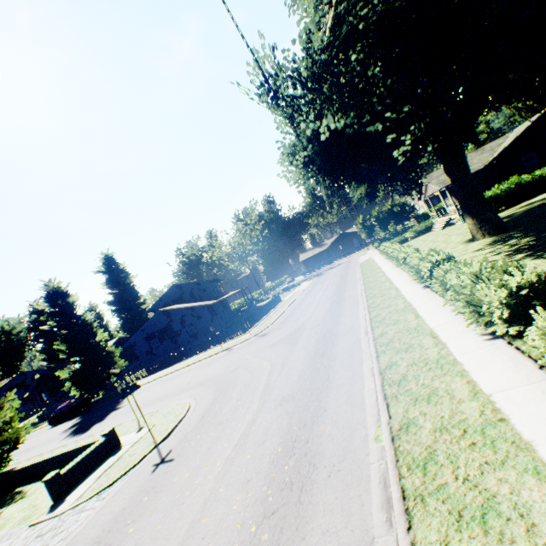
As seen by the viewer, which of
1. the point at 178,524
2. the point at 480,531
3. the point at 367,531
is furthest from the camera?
the point at 178,524

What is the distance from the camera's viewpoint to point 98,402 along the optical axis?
30016 millimetres

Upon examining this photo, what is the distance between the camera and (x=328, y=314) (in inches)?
734

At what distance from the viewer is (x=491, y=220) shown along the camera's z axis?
695 inches

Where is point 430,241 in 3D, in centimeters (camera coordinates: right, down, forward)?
(1625, -322, 2819)

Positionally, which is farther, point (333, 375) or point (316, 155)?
point (316, 155)

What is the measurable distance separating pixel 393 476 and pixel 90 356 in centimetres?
3918

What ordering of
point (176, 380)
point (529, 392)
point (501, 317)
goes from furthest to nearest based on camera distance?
point (176, 380)
point (501, 317)
point (529, 392)

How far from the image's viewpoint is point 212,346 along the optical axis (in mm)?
28656

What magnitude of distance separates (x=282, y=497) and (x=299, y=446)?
4.46 feet

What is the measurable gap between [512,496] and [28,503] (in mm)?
16878

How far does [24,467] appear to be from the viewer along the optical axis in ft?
48.0

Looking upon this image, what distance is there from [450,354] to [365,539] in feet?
16.1

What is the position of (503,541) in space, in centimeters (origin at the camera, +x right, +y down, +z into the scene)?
(263, 306, 312)

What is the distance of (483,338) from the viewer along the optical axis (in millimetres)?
7141

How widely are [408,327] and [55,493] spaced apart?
14446 millimetres

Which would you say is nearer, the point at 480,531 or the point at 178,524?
the point at 480,531

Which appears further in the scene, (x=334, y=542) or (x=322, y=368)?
(x=322, y=368)

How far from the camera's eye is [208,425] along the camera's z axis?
409 inches

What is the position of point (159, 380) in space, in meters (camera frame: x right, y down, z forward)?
(-10.57, 10.02, 25.34)

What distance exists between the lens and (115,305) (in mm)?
59906

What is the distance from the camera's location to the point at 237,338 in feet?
88.0

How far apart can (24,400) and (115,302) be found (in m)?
33.8
